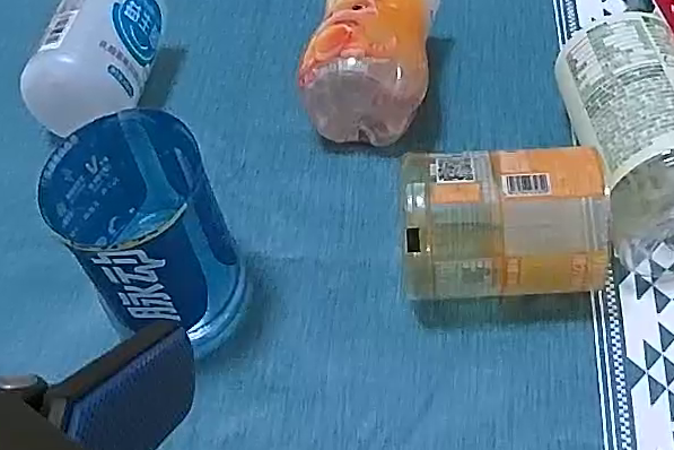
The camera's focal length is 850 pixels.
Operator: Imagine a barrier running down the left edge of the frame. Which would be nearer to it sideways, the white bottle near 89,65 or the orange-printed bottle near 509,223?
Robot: the white bottle
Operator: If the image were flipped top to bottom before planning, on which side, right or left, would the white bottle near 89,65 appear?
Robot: left
